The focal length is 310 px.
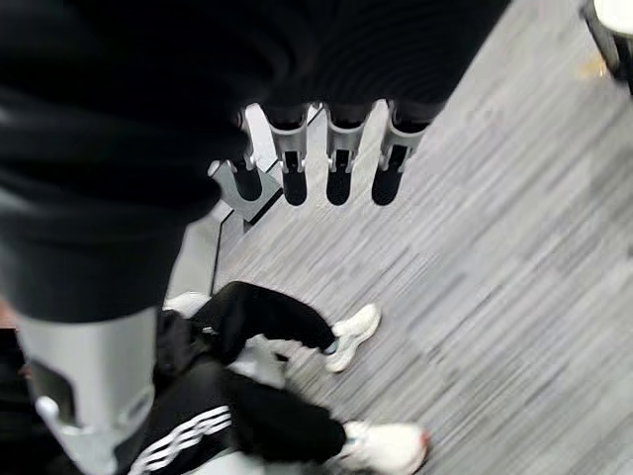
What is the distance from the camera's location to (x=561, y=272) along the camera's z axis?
0.749 m

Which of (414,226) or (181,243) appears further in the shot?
(414,226)

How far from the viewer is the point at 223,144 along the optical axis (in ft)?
0.199

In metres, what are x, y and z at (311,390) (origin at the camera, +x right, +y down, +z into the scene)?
(0.031, 0.435, 0.992)

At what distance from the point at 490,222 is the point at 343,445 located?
723mm

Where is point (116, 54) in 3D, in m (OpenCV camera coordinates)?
(-0.026, -0.027, 0.043)

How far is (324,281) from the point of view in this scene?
4.087 ft

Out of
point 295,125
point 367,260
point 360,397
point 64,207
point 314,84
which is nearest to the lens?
point 64,207

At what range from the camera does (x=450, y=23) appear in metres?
0.062

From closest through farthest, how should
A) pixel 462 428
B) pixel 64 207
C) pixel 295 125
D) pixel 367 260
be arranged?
1. pixel 64 207
2. pixel 295 125
3. pixel 462 428
4. pixel 367 260

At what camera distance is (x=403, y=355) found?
2.860ft

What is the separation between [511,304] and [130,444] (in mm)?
887

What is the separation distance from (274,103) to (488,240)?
0.976 m

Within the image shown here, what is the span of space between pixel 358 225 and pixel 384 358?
1.882ft

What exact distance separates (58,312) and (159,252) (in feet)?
0.079

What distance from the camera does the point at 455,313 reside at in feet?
2.776

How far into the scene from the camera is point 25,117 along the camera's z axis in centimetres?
4.5

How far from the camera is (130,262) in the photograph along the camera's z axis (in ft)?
0.212

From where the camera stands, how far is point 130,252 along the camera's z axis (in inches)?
2.48

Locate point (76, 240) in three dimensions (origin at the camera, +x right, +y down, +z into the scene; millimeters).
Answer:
(-40, -2, 56)

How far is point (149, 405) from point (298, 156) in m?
0.131

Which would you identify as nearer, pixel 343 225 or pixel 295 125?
pixel 295 125
